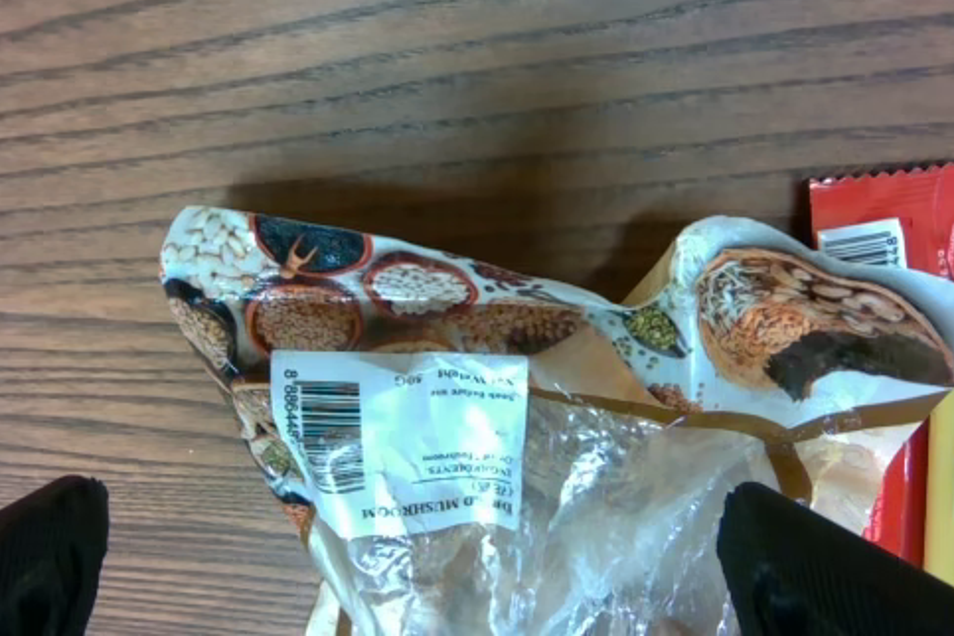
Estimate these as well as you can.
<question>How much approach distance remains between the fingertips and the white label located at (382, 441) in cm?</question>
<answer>2.6 cm.</answer>
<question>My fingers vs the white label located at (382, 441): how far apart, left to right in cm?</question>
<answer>Left: 0.7 cm.</answer>
